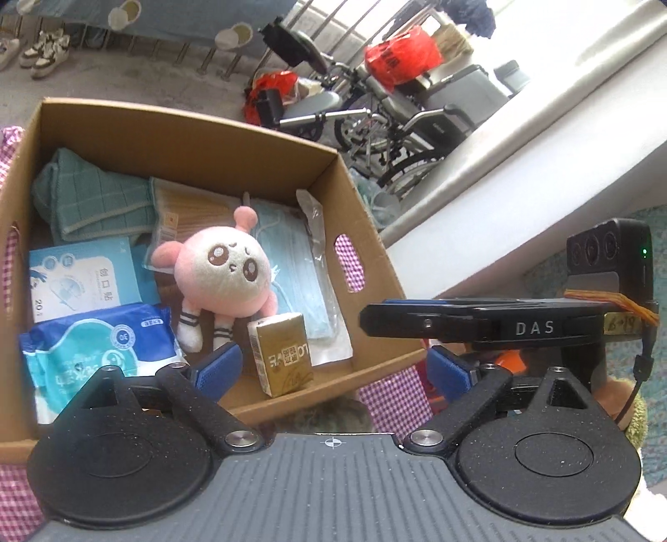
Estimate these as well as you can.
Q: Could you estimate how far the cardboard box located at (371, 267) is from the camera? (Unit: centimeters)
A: Around 36.7 centimeters.
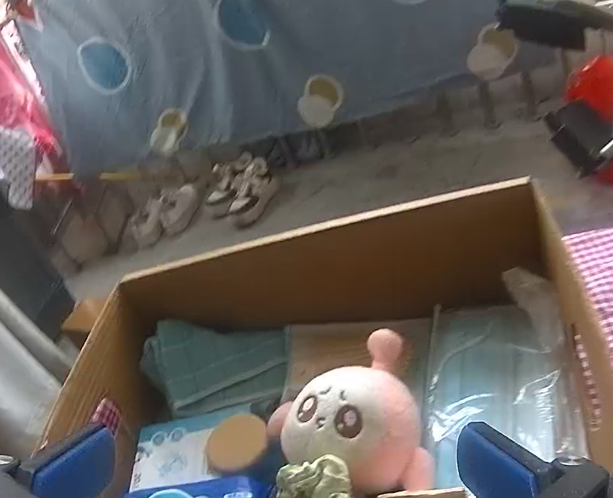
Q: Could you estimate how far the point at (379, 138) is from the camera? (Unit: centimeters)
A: Around 183.0 centimeters.
